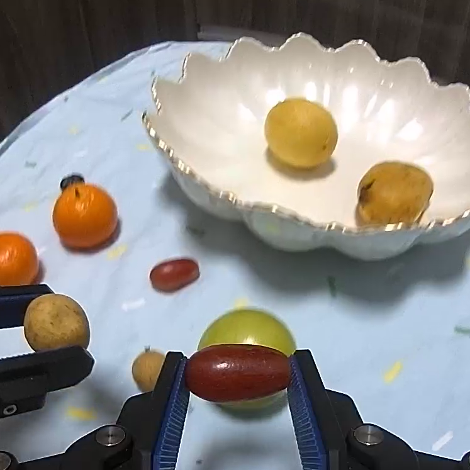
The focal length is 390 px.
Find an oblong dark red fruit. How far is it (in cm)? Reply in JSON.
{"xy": [223, 373], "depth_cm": 11.0}
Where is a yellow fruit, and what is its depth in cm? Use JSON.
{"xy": [299, 129], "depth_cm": 26.5}
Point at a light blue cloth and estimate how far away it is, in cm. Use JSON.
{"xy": [450, 345], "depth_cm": 20.2}
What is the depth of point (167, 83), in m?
0.29
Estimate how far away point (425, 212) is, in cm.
25.5
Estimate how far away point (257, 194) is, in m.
0.28
